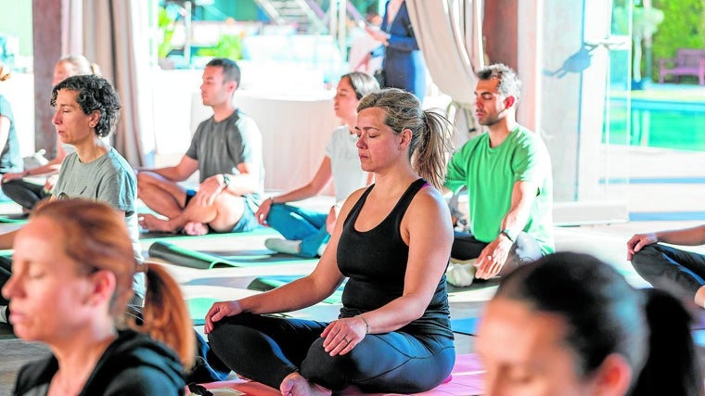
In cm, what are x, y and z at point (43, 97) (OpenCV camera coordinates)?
(-267, -86, 1009)

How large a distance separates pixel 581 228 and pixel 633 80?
18892mm

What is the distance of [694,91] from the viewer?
78.9 feet

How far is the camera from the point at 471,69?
6785mm

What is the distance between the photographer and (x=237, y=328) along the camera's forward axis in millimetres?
3174

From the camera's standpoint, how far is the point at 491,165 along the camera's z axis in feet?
16.9

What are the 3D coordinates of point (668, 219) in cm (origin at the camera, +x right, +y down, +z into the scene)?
(201, 14, 746)

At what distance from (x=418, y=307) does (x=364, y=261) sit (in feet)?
0.76

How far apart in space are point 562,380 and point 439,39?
19.0ft

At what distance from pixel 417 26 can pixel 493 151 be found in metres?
1.94

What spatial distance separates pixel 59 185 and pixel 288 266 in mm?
1889

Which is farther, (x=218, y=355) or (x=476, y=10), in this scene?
(x=476, y=10)

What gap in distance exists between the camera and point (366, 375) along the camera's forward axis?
118 inches

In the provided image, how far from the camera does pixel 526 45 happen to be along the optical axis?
676 centimetres

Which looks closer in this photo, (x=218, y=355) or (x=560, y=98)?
(x=218, y=355)

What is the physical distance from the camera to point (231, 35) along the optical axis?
71.2ft

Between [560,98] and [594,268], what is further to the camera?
[560,98]

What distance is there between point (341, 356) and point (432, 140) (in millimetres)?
766

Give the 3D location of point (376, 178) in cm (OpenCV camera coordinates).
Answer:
(7, -6, 335)

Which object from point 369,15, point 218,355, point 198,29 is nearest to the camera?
point 218,355

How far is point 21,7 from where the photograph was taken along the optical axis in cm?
1599

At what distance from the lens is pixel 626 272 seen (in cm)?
550

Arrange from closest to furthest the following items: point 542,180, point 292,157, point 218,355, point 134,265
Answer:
point 134,265
point 218,355
point 542,180
point 292,157
